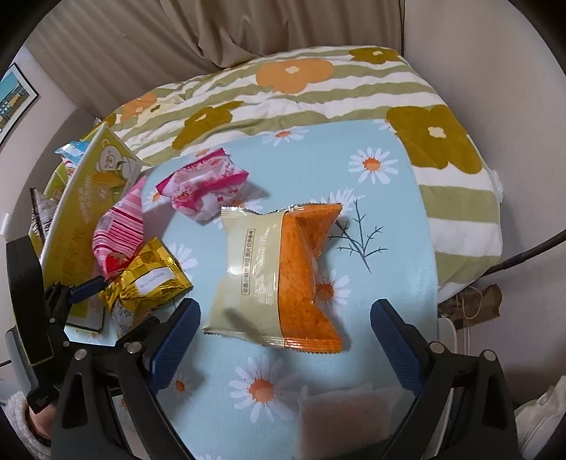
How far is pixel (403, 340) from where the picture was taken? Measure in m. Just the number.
0.073
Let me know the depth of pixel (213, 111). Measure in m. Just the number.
0.625
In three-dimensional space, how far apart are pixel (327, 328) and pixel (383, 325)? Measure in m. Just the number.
0.045
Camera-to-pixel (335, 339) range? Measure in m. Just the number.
0.131
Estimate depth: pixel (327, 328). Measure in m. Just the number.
0.130
